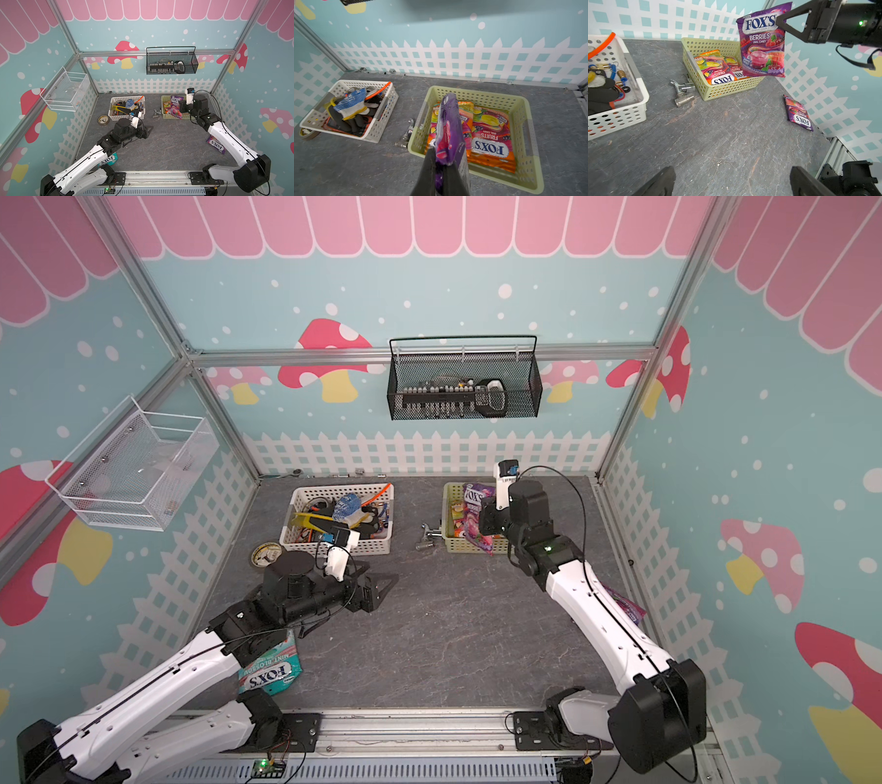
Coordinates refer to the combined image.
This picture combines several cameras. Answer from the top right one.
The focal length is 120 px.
The approach depth from the fingertips to the purple berry bag seen at x=761, y=43 is about 28 cm.
The approach depth from the fingertips to the yellow-green basket seen at x=724, y=90 is about 33 cm.
With respect to the gripper tips, the lateral displacement of the purple berry bag seen at x=761, y=43 is 8 cm to the right.
From the hand camera's perspective, the purple berry bag seen at x=761, y=43 is offset from the gripper centerline by 8 cm up.
In this image, the yellow-green basket seen at x=724, y=90 sits on the gripper's left.
